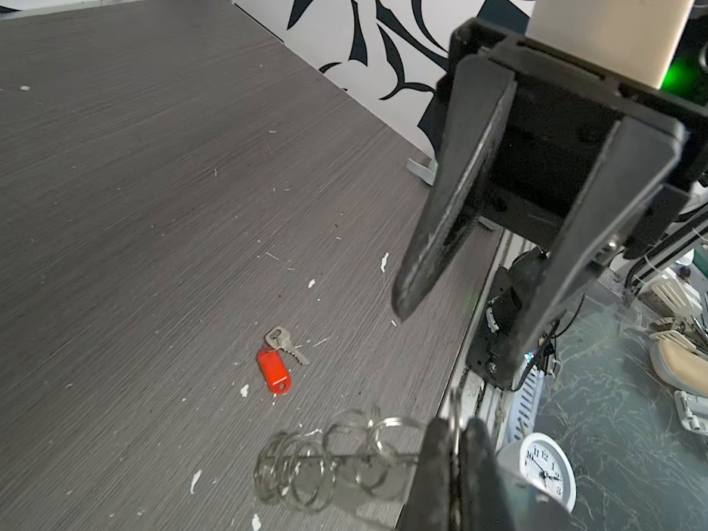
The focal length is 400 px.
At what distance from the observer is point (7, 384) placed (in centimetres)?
40.2

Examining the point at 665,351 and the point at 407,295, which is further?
the point at 665,351

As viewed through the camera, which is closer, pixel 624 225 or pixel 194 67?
pixel 624 225

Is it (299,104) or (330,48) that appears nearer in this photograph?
(299,104)

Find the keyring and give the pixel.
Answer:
(327, 460)

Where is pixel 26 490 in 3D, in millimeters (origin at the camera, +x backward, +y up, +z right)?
(-372, -145, -221)

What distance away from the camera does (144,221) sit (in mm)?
509

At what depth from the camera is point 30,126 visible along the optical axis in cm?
53.0

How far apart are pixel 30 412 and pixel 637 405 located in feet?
2.395

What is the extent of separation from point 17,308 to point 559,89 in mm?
474

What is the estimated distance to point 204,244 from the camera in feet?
1.692

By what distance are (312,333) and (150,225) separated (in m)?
0.210

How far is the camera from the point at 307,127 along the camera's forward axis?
27.12 inches

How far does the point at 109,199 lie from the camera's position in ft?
1.675

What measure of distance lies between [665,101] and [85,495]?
0.447m

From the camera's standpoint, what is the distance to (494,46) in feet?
0.415

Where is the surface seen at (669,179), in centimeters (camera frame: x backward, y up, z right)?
(-12.1, 2.8, 11.5)

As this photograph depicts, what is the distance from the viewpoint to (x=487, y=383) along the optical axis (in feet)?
1.733
